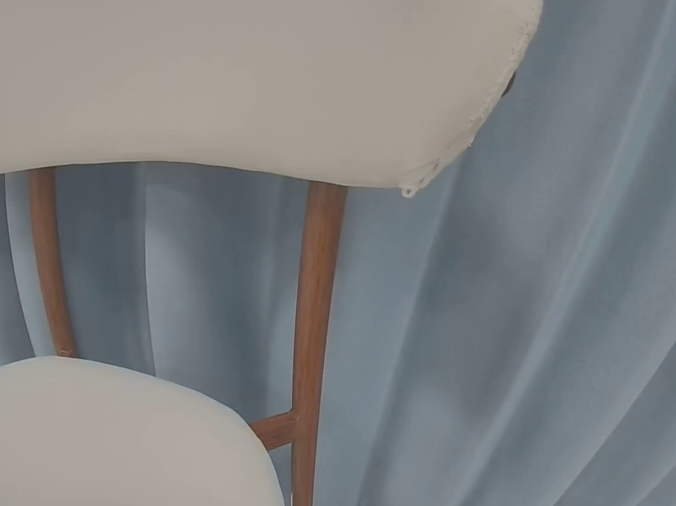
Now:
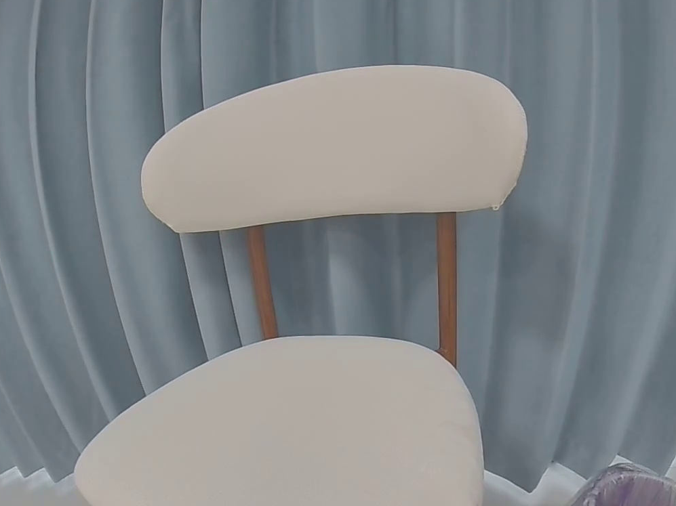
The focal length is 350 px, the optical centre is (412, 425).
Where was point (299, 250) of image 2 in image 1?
[128, 207]
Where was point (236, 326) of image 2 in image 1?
[24, 323]
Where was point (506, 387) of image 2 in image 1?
[399, 453]
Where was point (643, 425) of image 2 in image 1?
out of view
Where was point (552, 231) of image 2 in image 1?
[514, 257]
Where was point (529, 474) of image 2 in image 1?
out of view
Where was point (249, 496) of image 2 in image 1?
out of view
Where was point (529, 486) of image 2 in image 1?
out of view
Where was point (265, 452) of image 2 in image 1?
out of view
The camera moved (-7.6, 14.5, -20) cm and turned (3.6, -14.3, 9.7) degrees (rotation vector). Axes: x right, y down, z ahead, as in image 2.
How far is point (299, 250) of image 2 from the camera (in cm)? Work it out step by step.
In image 1: (128, 207)
Lens distortion: too large to triangulate
Depth ≈ 59.0 cm
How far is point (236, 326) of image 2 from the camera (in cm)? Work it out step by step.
In image 1: (24, 323)
Lens distortion: too large to triangulate
Depth ≈ 57.9 cm
